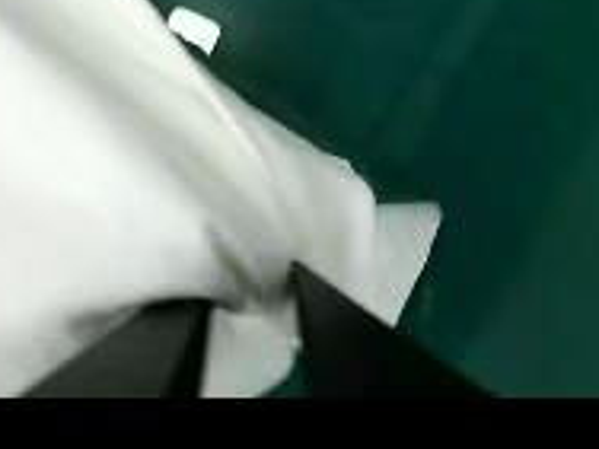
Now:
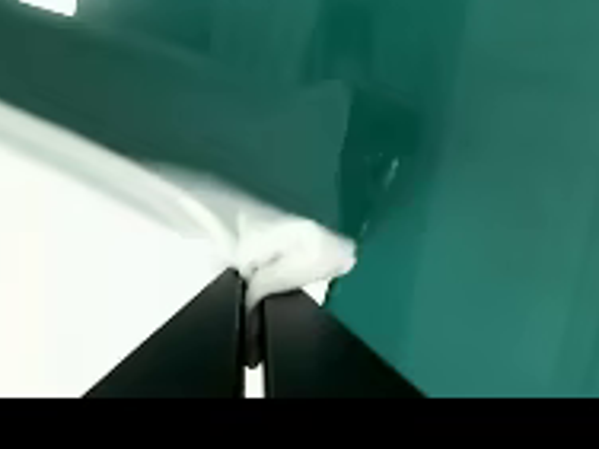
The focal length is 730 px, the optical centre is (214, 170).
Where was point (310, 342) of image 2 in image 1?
on the gripper
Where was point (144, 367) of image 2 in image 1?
on the gripper
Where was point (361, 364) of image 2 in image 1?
on the gripper
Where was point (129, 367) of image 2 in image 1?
on the gripper
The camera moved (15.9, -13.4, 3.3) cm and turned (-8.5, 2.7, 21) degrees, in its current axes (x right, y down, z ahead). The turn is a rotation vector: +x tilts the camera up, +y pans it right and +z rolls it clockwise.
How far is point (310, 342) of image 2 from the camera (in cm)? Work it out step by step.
Same point in image 1: it moves with the camera, so can't triangulate
Depth ≈ 12.4 cm
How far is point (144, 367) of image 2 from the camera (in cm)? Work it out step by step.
Same point in image 1: it moves with the camera, so can't triangulate
Depth ≈ 11.1 cm
